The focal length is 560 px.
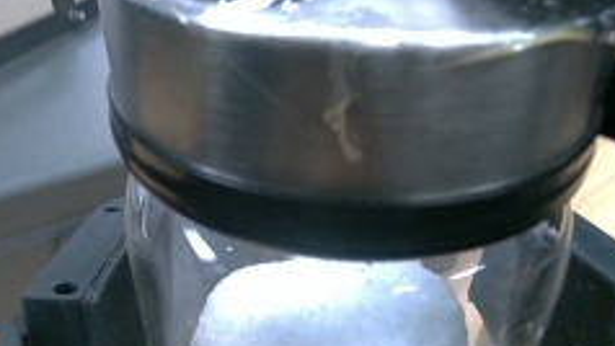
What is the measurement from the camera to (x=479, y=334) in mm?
65

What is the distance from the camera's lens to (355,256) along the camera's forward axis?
56mm

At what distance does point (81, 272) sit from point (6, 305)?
0.503 ft

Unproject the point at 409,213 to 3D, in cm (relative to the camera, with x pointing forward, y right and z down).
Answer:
(5.4, 1.0, 0.4)

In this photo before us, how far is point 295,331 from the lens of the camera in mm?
62

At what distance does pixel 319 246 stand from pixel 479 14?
0.03m

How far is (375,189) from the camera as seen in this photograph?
0.175 feet

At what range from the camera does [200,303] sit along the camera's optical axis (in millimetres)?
65

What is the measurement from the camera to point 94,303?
0.228ft

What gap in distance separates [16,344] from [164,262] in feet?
0.07

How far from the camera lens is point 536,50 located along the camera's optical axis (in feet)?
0.16

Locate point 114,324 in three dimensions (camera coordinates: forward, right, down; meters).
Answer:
(0.075, -0.027, 0.021)

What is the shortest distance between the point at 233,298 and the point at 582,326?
50 mm

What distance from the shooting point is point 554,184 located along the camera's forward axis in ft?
0.19

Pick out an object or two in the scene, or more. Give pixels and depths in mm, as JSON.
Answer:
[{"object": "white-powder jar", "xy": [329, 313], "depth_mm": 60}]
